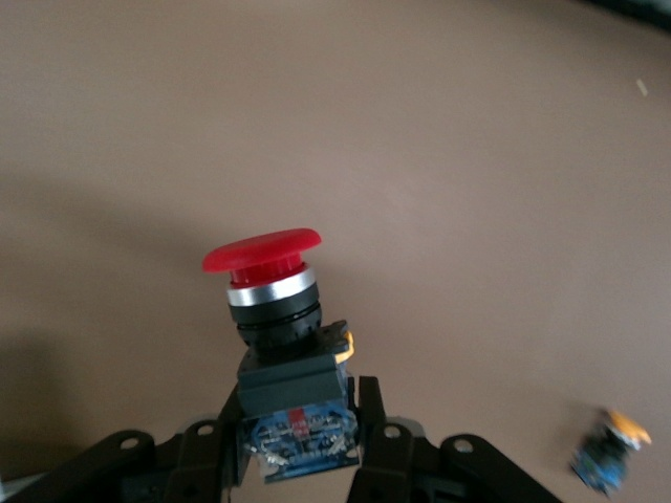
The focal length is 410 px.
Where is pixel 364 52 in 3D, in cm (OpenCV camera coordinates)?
(2.7, -20.5, 41.3)

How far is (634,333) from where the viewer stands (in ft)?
1.465

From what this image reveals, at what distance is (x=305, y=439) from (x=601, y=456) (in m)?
0.440

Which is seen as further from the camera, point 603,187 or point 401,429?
point 603,187

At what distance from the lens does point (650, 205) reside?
1.430ft

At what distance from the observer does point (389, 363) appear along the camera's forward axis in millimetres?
439

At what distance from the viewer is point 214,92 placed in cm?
41.0

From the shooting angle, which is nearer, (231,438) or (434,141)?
(231,438)

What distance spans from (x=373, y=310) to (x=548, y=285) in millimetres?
193

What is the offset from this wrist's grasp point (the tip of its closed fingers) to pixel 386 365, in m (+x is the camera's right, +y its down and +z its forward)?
(0.063, 0.062, 0.275)

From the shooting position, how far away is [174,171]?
415 mm

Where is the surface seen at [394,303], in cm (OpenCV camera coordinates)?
(6.0, 5.4, 43.4)

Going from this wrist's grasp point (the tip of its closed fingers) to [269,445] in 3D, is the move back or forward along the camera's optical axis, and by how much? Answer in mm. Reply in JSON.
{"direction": "back", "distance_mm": 29}

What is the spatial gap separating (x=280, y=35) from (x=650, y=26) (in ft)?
1.261

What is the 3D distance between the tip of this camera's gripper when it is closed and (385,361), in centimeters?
28.7

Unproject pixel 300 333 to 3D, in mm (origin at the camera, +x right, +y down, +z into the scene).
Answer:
(-13, 27, 136)

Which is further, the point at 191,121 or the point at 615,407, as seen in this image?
the point at 615,407

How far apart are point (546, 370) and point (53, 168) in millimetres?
565

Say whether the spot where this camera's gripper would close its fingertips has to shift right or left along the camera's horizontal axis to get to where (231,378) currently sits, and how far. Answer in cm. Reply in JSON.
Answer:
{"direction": "left", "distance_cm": 10.4}

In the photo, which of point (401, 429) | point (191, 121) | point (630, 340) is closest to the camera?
point (401, 429)

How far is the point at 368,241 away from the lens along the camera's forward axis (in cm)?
42.8

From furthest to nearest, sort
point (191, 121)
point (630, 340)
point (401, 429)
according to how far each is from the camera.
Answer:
point (630, 340), point (191, 121), point (401, 429)

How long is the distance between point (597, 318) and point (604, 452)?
0.141 m

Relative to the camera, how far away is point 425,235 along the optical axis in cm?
43.0

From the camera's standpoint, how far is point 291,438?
0.442 ft

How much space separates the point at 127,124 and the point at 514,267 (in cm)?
43.1

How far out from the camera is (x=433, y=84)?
1.370ft
